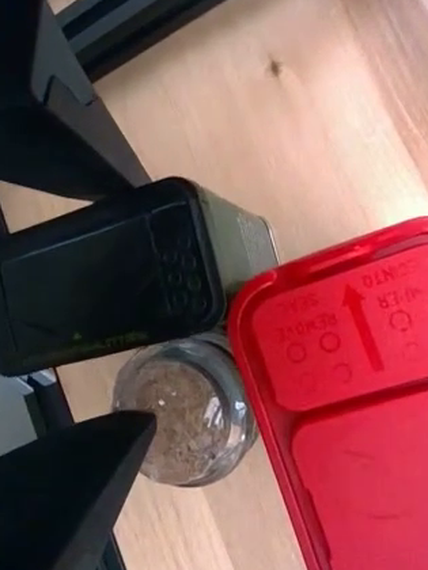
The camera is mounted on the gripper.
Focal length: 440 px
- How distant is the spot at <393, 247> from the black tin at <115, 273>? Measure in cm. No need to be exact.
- 5 centimeters
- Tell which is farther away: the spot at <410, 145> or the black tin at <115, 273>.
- The spot at <410, 145>
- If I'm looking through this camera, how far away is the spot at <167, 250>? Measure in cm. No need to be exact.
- 9 centimeters
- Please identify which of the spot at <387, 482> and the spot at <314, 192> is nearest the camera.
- The spot at <387, 482>
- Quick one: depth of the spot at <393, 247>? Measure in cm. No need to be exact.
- 8 centimeters
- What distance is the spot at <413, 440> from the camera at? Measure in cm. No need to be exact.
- 7 centimeters
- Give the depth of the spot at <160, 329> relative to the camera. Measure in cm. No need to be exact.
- 9 centimeters
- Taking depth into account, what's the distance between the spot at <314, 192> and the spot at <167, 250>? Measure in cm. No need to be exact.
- 9 centimeters
